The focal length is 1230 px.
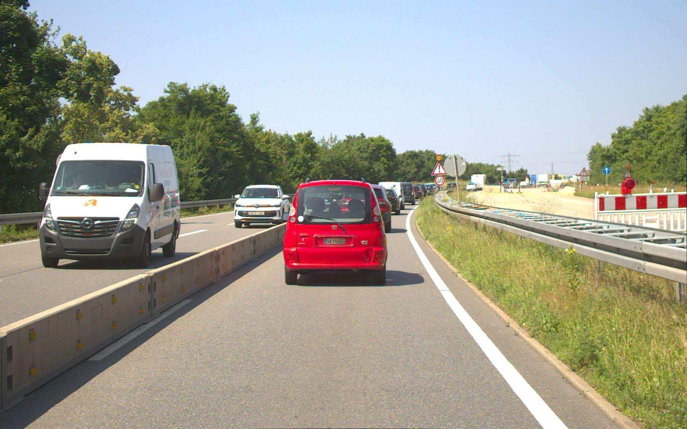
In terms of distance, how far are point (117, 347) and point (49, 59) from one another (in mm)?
39699

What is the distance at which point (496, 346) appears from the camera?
11902 millimetres

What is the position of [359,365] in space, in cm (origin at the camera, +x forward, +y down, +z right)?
(1072, 135, 16)

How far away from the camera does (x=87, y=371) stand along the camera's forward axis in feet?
33.2

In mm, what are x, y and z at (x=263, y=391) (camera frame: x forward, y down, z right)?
(9292, 1363, -592)

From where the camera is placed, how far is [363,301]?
54.5 ft

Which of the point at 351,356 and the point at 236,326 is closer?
the point at 351,356

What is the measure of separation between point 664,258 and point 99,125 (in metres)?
56.2

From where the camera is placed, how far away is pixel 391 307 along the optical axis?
15.7m

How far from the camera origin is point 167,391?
9155mm

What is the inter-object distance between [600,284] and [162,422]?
23.7 feet

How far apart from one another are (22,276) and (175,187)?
5.17m

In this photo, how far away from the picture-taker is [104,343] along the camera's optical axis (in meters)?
11.1

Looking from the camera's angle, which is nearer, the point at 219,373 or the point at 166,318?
the point at 219,373

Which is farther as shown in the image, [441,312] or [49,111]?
[49,111]

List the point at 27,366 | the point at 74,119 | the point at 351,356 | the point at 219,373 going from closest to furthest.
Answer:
the point at 27,366
the point at 219,373
the point at 351,356
the point at 74,119

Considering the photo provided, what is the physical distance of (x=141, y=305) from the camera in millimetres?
12952

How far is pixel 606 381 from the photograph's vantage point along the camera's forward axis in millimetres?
9011

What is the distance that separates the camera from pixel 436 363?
35.2 ft

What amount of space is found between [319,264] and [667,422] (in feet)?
38.0

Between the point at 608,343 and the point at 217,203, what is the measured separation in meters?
61.8

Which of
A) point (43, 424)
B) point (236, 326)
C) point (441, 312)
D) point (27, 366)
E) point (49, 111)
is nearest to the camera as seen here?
point (43, 424)

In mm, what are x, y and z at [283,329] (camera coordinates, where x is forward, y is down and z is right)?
(13279, 1280, -620)
